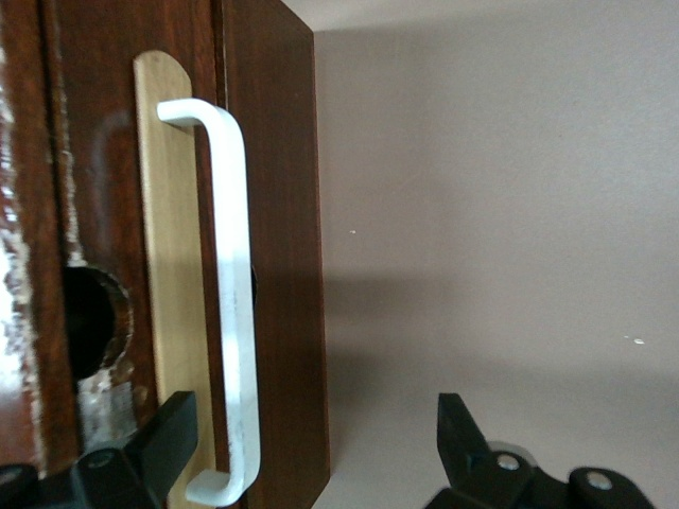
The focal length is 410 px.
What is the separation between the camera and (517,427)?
10.73 inches

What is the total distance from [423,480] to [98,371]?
0.814 feet

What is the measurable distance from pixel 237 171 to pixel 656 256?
0.236 metres

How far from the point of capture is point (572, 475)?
9.9 cm

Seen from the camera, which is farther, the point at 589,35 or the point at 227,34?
the point at 589,35

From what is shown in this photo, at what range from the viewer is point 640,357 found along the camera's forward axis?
0.794 ft

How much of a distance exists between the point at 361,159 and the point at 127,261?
187 mm

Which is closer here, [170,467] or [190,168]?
[170,467]

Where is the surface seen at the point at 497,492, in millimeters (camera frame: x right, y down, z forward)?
(34, 52, 91)

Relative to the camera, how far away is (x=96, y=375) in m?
0.142

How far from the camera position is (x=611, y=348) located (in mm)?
247

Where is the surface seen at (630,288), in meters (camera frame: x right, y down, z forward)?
(0.170, 0.018, 0.241)

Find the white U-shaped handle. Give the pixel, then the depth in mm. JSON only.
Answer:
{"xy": [236, 285], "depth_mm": 160}

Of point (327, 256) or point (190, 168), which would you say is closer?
point (190, 168)

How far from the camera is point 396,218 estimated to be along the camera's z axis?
0.291m

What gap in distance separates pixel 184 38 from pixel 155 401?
15.5 centimetres

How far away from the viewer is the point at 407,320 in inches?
11.60

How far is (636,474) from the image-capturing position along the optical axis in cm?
24.9
